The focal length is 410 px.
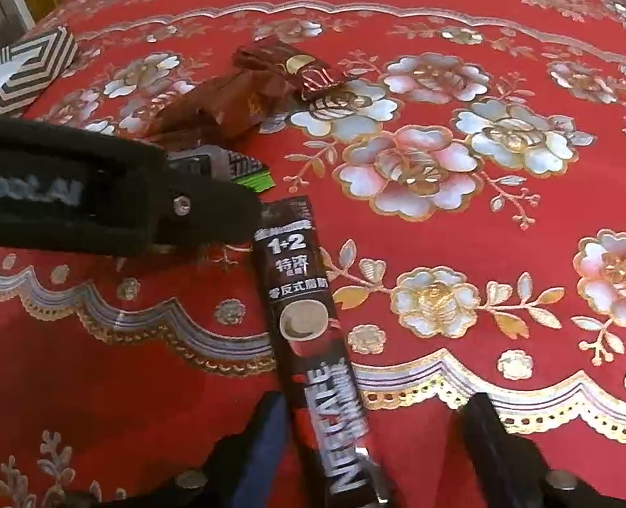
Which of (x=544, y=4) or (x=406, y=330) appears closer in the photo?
(x=406, y=330)

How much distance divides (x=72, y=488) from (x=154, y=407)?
0.052 meters

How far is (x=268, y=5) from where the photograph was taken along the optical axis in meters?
0.286

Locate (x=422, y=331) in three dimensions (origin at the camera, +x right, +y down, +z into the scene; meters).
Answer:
(0.037, 0.026, 0.132)

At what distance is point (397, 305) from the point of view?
5.44 inches

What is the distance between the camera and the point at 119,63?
275 mm

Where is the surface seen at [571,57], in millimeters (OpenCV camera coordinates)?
(168, -144, 215)

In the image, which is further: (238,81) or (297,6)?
(297,6)

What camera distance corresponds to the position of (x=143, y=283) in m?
0.159

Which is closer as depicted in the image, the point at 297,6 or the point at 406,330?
the point at 406,330

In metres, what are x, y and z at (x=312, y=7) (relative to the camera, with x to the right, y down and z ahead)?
(-0.008, -0.192, 0.274)

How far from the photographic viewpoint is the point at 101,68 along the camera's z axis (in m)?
0.278

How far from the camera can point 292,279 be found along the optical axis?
140mm

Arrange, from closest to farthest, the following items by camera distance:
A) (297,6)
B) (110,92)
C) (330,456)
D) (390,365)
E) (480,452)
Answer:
(480,452), (330,456), (390,365), (110,92), (297,6)

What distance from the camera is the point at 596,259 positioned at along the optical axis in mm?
135

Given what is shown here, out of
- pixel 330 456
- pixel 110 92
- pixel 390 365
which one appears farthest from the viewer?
pixel 110 92

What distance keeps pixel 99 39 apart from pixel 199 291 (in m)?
0.329

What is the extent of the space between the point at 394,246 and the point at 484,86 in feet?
0.399

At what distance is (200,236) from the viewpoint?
0.116 metres

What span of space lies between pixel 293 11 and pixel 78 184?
0.898 feet

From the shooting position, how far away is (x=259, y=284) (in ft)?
0.480

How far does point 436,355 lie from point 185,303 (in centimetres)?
9.5

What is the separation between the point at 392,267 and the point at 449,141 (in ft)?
0.242
